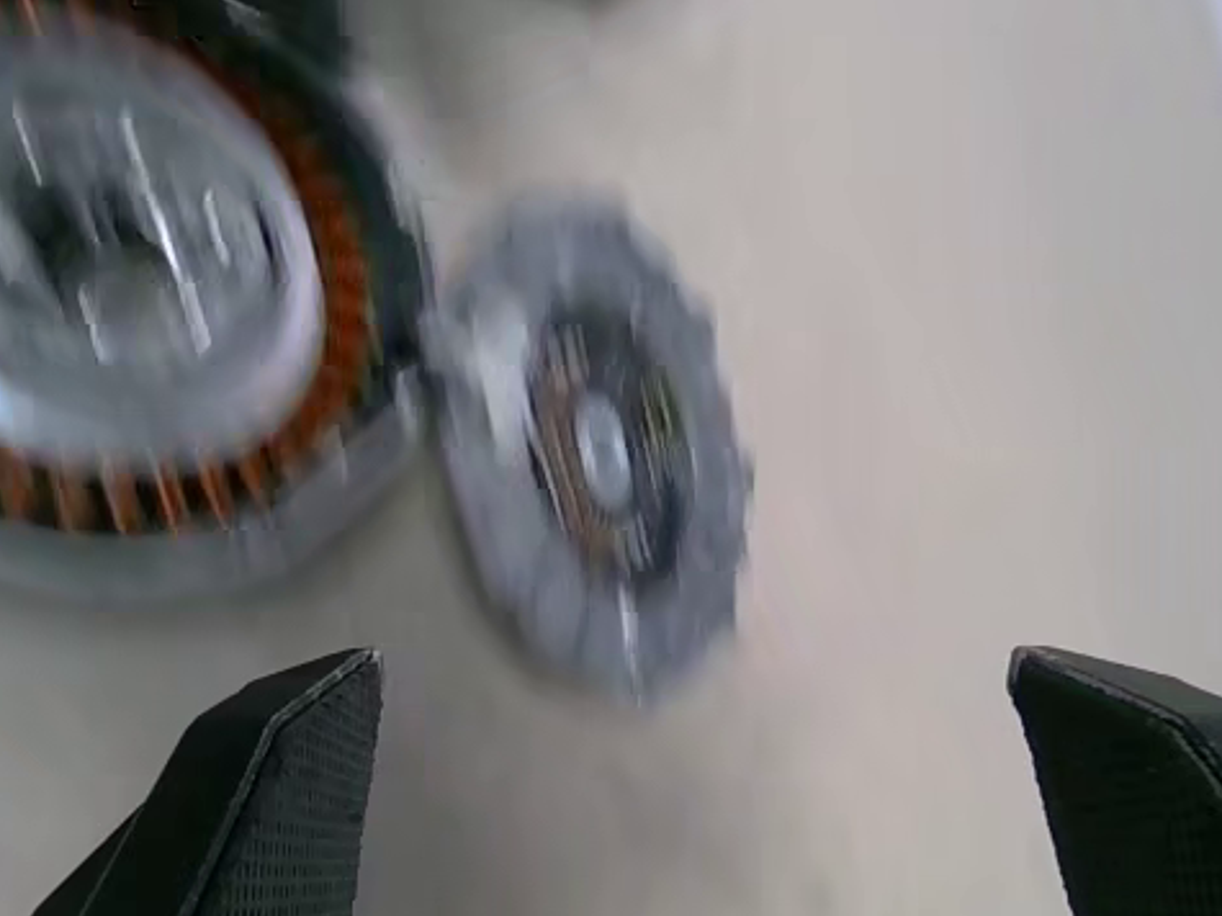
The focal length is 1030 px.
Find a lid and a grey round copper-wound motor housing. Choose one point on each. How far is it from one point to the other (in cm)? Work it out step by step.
Lid: pixel (598, 469), depth ≈ 18.4 cm
Grey round copper-wound motor housing: pixel (111, 338), depth ≈ 12.6 cm
Offset across the image ≈ 6.2 cm
Depth offset = 18.4 - 12.6 = 5.8 cm
Distance = √(offset across the image² + depth offset²) = √(6.2² + 5.8²) = 8.5 cm
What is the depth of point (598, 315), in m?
0.189
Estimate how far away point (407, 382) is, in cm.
15.0
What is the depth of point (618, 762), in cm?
18.7
